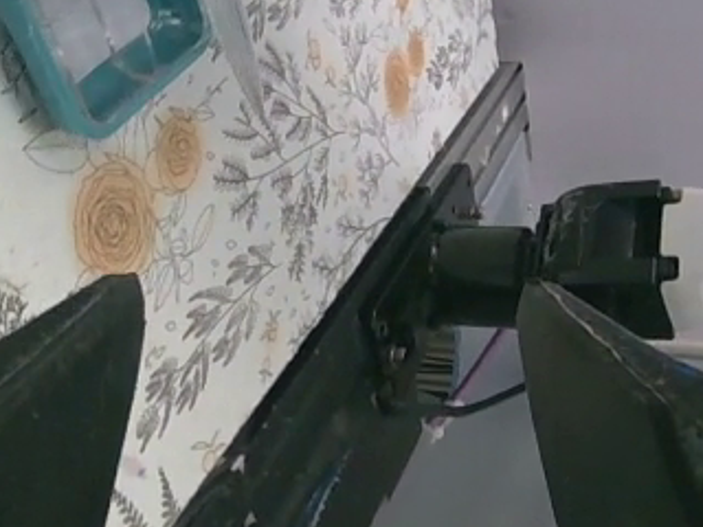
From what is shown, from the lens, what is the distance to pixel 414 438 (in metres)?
0.531

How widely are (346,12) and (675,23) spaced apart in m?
0.378

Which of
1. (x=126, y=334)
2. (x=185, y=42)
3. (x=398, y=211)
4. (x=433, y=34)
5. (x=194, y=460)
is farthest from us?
(x=433, y=34)

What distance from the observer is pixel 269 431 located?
37.2 cm

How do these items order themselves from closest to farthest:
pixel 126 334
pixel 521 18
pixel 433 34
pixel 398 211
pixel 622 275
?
pixel 126 334 → pixel 622 275 → pixel 398 211 → pixel 433 34 → pixel 521 18

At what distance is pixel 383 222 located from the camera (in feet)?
1.575

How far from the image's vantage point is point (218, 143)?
324 mm

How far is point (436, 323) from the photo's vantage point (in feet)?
1.759

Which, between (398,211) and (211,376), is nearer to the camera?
(211,376)

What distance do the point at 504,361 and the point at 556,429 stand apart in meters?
0.611

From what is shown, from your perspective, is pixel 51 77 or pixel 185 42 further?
pixel 185 42

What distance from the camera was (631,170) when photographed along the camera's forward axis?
0.771 meters

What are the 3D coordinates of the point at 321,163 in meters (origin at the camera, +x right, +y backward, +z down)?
(-0.014, -0.407, -0.048)

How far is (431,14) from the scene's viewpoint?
547 mm

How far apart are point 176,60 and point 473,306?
295 mm

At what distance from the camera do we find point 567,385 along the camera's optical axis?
0.117 metres

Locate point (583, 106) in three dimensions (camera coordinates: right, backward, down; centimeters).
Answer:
(20.4, -75.4, -13.9)

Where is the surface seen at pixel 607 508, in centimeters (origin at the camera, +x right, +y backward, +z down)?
(3.0, -10.2, 2.8)

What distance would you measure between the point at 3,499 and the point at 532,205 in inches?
30.24

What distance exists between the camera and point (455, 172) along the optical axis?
58.5 centimetres

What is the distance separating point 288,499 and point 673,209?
0.820ft

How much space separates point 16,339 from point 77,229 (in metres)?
0.152

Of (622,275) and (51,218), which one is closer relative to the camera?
(51,218)
